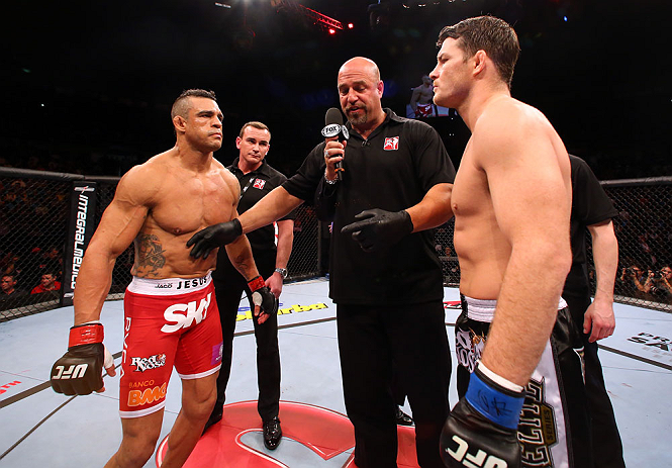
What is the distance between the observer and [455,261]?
697cm

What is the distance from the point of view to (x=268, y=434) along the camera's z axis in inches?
77.2

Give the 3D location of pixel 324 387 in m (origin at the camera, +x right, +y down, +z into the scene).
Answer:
(-0.09, 1.18, 2.60)

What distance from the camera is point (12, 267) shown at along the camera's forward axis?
16.6 ft

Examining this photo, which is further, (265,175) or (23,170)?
(23,170)

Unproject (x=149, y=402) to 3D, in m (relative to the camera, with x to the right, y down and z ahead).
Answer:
(-0.76, 0.69, 1.37)

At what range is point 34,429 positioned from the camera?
6.63 feet

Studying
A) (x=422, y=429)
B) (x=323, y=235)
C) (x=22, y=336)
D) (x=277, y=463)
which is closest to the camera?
(x=422, y=429)

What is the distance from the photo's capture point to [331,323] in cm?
416

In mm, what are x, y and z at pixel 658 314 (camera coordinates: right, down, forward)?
(4207, 1055, 4410)

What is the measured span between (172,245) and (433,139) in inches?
51.2

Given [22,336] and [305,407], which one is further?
[22,336]

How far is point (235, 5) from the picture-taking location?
8.39m

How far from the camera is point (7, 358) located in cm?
300

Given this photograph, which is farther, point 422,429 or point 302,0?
point 302,0

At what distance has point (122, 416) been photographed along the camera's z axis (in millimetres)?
1343

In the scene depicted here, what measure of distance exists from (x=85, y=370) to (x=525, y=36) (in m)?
11.2

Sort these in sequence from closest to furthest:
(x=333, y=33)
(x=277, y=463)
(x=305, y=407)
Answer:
(x=277, y=463), (x=305, y=407), (x=333, y=33)

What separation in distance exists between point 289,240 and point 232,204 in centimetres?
73

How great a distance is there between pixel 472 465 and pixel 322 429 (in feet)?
5.47

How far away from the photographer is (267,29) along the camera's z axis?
10.0m

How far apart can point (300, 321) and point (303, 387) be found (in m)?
1.61

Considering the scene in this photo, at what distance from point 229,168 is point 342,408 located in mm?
1961
